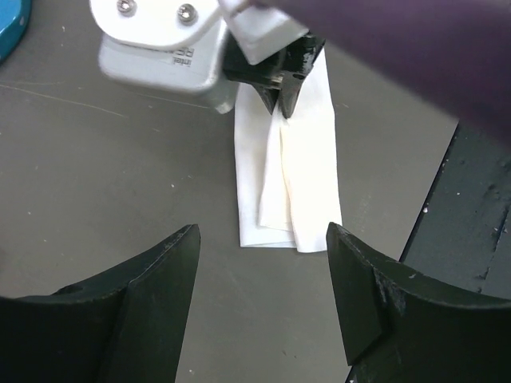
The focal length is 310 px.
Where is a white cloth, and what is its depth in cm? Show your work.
Location: (286, 157)
Edges: (235, 158), (335, 151)
Size in the image = √((335 − 235)² + (158 − 151)²) = 100 px
True size ≈ 8.7 cm
Distance from the camera = focal length × true size / size in the image = 310 × 8.7 / 100 = 27.0 cm
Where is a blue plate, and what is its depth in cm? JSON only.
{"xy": [13, 19], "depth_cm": 27.8}
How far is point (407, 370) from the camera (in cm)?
7.0
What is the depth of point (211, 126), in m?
0.28
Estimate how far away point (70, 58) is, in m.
0.29
